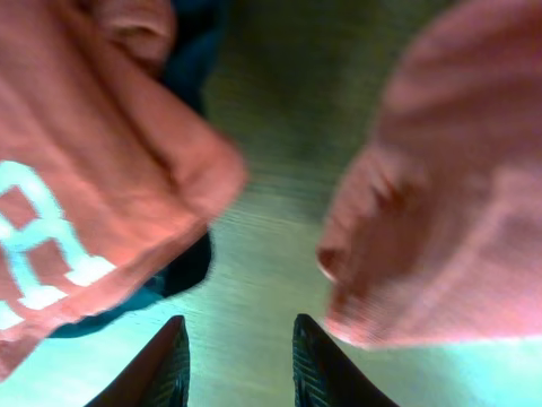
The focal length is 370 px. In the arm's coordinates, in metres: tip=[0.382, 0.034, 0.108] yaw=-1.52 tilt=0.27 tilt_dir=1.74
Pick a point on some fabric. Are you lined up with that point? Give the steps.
Fabric: pixel (60, 176)
Spot straight below the gripper: (301, 169)
Offset right in the picture ≈ -0.069 m
Offset up in the picture ≈ 0.026 m
Picture right, in the arm's axes = (cos(yaw), sin(yaw)) = (cos(-1.52), sin(-1.52)) = (0.051, -0.999)
Picture up, in the arm's axes = (-sin(yaw), cos(yaw)) = (0.999, 0.051)
Move = offset right × picture right + offset up × picture up = -0.069 × (0.051, -0.999) + 0.026 × (0.999, 0.051) = (0.022, 0.070) m
New position = tip + move = (0.382, 0.034) + (0.022, 0.070) = (0.404, 0.104) m
Distance to move = √(0.022² + 0.070²) = 0.073 m
Lined up (within 0.02 m)? 0.073 ≥ 0.02, so no
